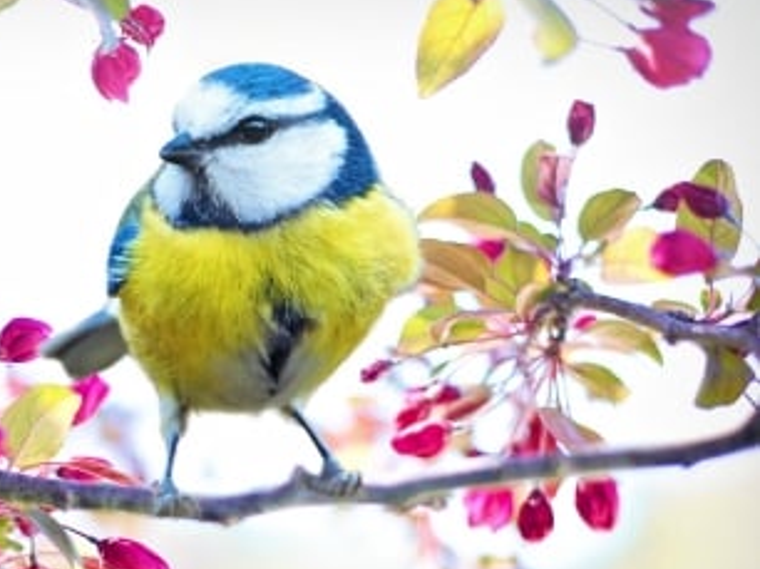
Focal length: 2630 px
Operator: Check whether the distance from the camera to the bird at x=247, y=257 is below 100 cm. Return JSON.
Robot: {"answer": true}
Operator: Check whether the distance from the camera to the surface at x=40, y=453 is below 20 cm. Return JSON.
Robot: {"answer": false}
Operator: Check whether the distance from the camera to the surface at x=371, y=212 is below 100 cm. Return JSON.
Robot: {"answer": true}
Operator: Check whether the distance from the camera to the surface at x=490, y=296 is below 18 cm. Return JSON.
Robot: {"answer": false}
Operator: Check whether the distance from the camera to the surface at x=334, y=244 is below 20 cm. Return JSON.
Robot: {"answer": false}
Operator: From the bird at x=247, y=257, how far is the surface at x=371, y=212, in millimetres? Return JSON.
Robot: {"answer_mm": 28}
